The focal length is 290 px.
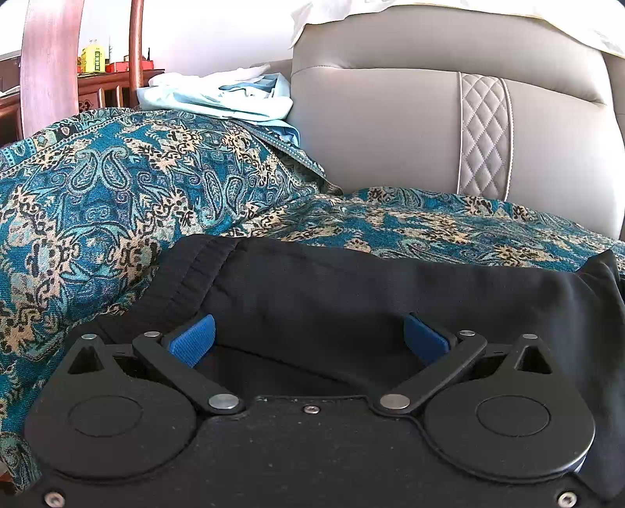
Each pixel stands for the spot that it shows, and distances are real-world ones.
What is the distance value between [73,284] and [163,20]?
1.24 meters

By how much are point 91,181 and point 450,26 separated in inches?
22.68

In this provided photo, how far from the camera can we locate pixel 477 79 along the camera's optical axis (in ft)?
1.19

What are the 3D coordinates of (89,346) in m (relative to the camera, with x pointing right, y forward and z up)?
(-0.072, 0.070, -0.032)

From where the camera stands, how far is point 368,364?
0.13m

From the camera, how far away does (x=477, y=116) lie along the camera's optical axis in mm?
357

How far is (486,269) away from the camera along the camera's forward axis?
0.16 m

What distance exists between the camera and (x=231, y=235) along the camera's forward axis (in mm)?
304

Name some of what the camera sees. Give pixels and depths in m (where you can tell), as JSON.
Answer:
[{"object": "wooden post", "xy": [51, 63]}, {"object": "teal paisley throw", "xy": [98, 188], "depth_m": 0.215}]

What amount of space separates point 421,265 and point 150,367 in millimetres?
155

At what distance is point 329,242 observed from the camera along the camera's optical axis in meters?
0.27

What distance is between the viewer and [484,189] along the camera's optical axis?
0.38 meters

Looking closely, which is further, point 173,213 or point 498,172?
point 498,172

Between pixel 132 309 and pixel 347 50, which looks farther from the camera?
pixel 347 50

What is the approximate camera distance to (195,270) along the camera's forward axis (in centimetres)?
17.0

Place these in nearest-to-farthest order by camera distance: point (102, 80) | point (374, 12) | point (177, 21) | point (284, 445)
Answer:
point (284, 445), point (374, 12), point (102, 80), point (177, 21)

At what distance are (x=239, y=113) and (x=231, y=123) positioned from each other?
2.1 cm

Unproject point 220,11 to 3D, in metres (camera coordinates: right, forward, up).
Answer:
(-0.323, 0.741, 0.833)
